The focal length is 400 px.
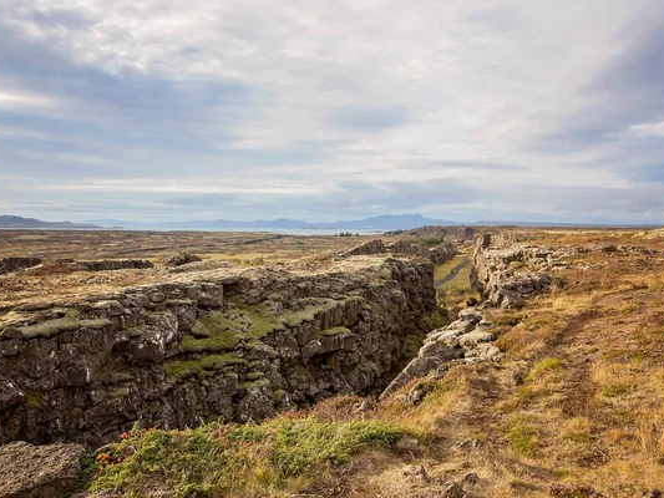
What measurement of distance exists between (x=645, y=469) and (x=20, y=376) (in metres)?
20.8

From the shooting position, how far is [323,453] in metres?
10.5

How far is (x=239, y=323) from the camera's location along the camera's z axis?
81.4ft

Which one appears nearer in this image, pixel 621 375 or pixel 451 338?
pixel 621 375

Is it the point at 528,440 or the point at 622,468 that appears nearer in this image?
the point at 622,468

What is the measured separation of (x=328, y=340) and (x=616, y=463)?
63.5 ft

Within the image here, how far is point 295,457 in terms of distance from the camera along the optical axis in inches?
402

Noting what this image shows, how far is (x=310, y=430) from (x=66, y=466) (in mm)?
6286

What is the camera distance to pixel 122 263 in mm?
38507

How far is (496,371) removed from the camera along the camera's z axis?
18.7 metres

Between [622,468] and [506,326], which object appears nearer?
[622,468]

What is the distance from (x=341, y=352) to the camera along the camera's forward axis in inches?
1157

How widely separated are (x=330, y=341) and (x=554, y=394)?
50.8 feet

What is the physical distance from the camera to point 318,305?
29.9m

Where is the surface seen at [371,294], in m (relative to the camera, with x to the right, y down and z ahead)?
(3.55, 4.13, 36.03)

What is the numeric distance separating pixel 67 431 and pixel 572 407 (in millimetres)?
19637

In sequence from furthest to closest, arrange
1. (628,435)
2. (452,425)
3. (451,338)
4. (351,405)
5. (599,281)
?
1. (599,281)
2. (451,338)
3. (351,405)
4. (452,425)
5. (628,435)

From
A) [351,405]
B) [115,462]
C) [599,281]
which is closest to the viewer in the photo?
[115,462]

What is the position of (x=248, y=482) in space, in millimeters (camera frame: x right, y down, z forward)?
(-1913, 5336, 9001)

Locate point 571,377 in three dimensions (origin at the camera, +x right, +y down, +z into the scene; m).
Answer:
(9.69, 5.25, 16.52)

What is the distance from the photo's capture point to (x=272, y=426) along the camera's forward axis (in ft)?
41.2

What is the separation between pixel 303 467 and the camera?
9960 millimetres

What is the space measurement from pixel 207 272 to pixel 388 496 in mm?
23813
